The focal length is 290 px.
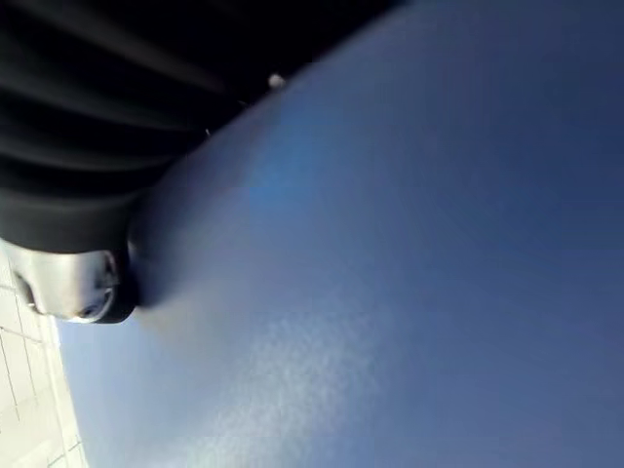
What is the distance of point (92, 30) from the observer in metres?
0.078

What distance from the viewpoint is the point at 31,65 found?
82 millimetres

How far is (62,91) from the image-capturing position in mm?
116

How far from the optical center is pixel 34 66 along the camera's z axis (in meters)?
0.088

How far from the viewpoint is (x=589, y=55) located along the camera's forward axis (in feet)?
0.285

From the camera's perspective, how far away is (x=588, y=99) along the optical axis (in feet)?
0.289

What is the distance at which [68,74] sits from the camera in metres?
0.113
